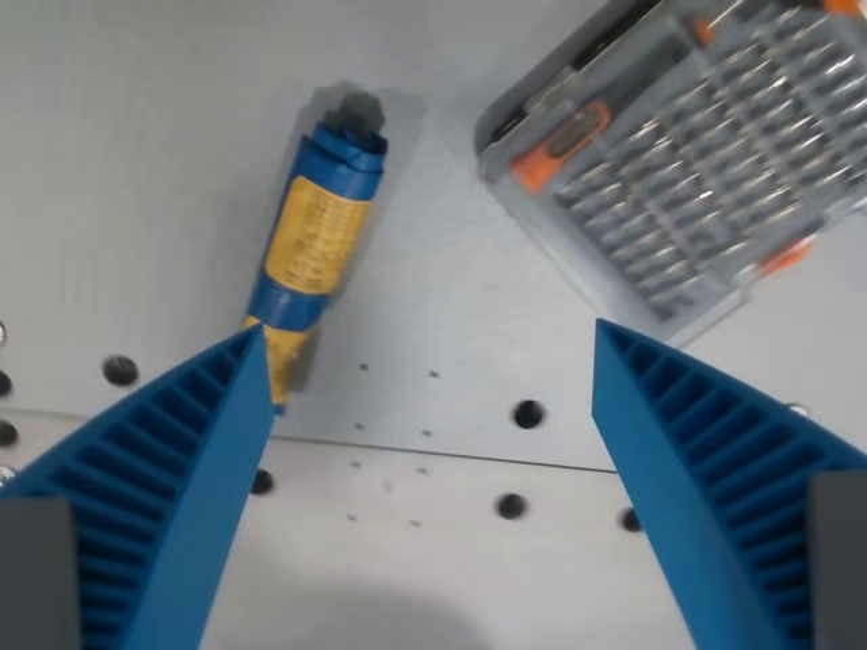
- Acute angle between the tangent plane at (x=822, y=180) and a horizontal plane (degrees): 5 deg
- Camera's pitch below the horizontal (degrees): 63 deg
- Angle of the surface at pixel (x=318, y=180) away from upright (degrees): 64 deg
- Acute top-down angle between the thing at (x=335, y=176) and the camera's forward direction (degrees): 21 deg
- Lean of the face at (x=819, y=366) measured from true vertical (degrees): 90 deg
